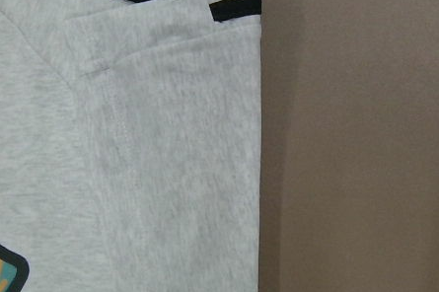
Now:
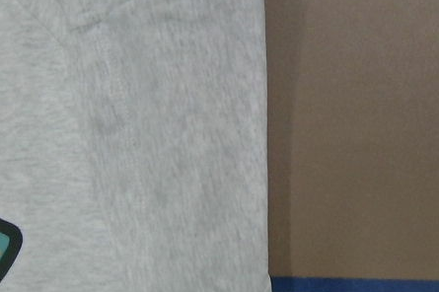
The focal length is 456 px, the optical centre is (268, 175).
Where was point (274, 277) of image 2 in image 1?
out of view
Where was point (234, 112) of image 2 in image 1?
[230, 159]
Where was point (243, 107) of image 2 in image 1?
[238, 153]
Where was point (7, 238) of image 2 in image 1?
[14, 268]
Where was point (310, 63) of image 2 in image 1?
[301, 113]
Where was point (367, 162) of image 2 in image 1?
[352, 207]
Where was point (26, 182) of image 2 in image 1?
[33, 216]
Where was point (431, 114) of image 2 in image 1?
[412, 165]
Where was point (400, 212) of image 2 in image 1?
[381, 255]
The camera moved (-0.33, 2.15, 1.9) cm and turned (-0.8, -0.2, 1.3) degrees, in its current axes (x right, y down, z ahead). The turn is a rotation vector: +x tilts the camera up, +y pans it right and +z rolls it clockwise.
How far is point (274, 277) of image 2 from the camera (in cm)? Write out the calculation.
Match in image 1: out of view, so can't triangulate
Estimated depth ~ 25.2 cm
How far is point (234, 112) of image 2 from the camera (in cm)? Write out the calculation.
Match in image 1: (230, 159)
Lens distortion: small
With the camera's turn undone = (230, 159) rotated by (0.8, 0.2, -1.3) degrees = (231, 153)
Parallax in y = 153 - 112 = 41 px
Pixels from centre = 153 - 175 = -22 px
Depth = (focal length * move down - pixels from centre * move ahead) / parallax = (456 * 2.15 - (-22) * 1.9) / 41 = (980.4 - (-41.8)) / 41 = 1022.2 / 41 = 24.9 cm
